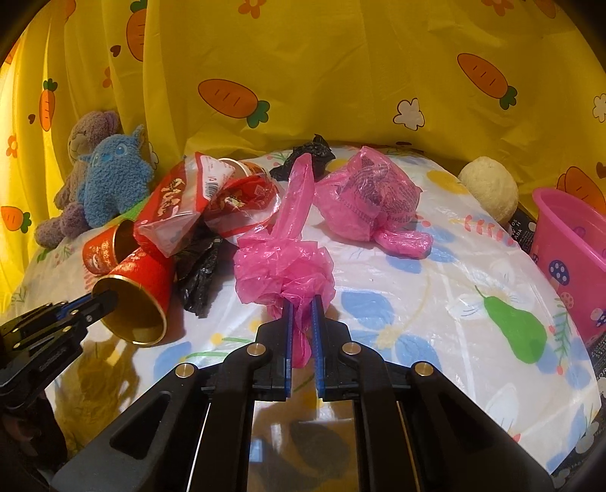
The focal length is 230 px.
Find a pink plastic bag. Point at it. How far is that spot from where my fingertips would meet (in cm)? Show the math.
Where the fingertips would meet: at (303, 312), depth ≈ 12.9 cm
Pink plastic bag: at (276, 267), depth ≈ 11.8 cm
Ahead = object depth − fingertip depth = 11.8 − 12.9 = -1.1 cm
Right of the fingertips ≈ -1.4 cm
Down from the fingertips ≈ -2.7 cm
Total distance = √(ahead² + right² + down²) = √((-1.1)² + (-1.4)² + (-2.7)²) = 3.2 cm
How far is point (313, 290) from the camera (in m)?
0.115
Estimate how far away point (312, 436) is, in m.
0.109
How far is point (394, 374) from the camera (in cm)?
6.6
